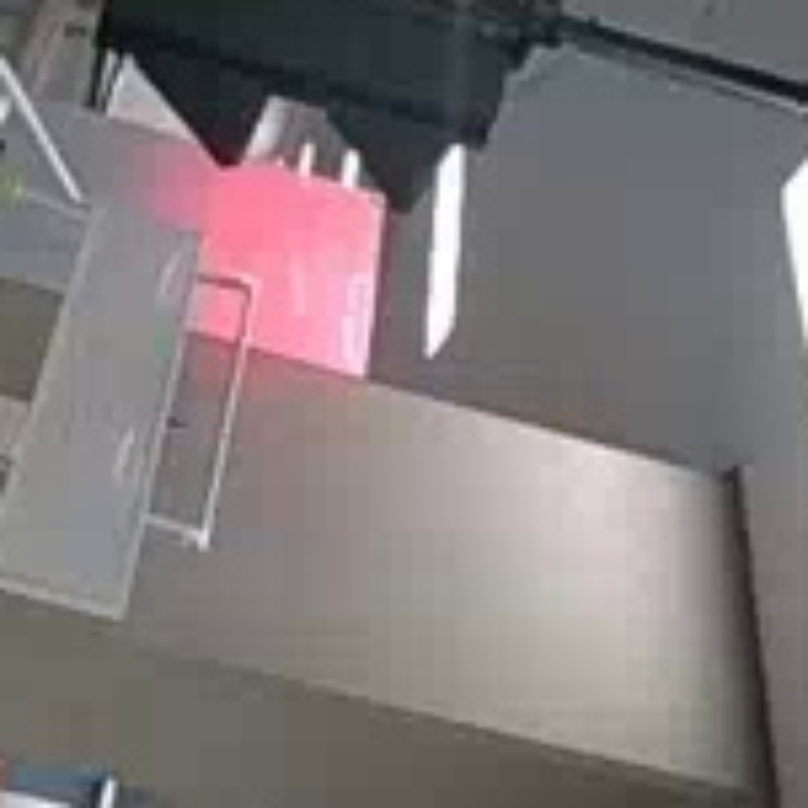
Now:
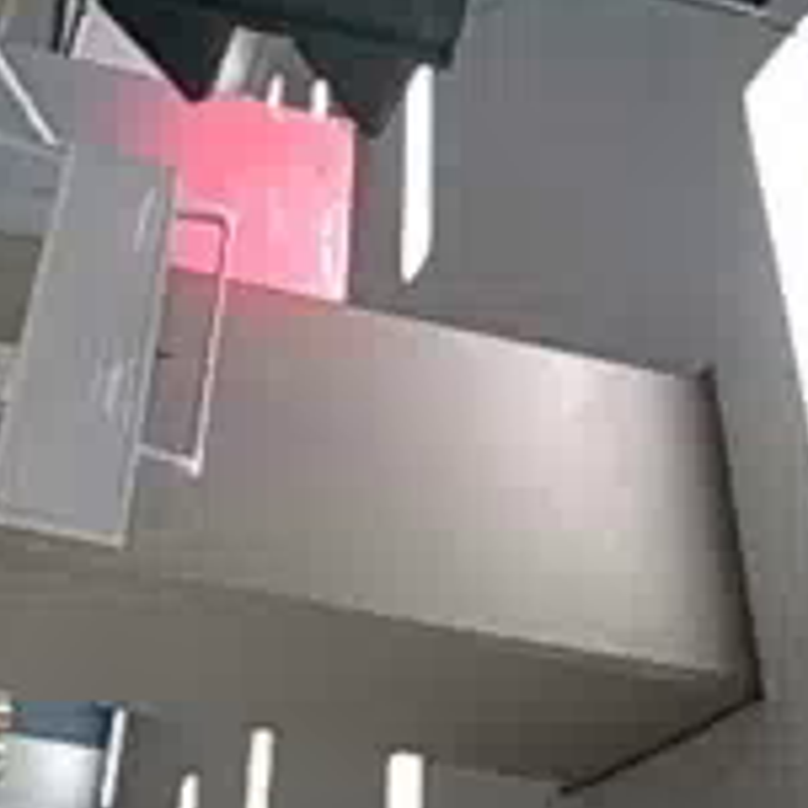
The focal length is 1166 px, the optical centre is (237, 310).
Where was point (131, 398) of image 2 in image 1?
[140, 466]
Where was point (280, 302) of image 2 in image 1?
[299, 373]
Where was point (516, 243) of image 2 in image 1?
[541, 325]
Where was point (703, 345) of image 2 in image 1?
[731, 443]
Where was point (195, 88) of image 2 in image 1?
[226, 152]
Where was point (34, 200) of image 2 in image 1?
[57, 256]
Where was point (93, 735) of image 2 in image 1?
[82, 796]
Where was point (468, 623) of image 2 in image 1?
[474, 718]
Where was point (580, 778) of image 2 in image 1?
out of view
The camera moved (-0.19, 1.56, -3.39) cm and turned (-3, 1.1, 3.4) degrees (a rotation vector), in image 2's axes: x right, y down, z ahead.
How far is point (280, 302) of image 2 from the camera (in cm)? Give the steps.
In image 1: (299, 373)
Lens distortion: small
With the camera's turn undone = (299, 373) rotated by (3, -1.1, -3.4) degrees = (278, 309)
Parallax in y = 309 - 302 = 7 px, too small to triangulate
Estimated depth ~ 246.1 cm
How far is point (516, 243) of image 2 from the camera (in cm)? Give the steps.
In image 1: (541, 325)
Lens distortion: small
With the camera's turn undone = (541, 325) rotated by (3, -1.1, -3.4) degrees = (516, 247)
Parallax in y = 247 - 243 = 4 px, too small to triangulate
Estimated depth ~ 407.0 cm
